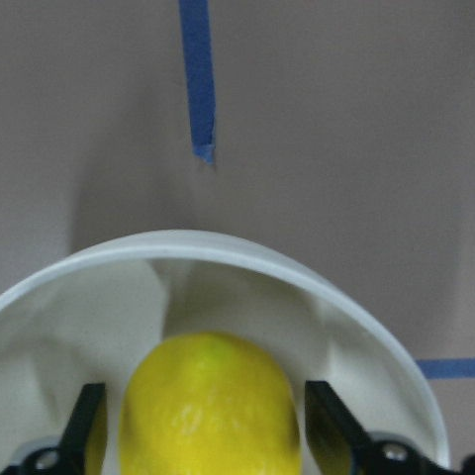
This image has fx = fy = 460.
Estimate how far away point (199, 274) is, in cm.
19.0
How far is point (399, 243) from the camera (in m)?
0.178
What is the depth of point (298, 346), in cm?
19.5
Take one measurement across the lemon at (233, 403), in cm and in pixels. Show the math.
True size ~ 6.1 cm
Edge pixels: (123, 403), (293, 403)
Size in the image = 293 - 123 = 170 px
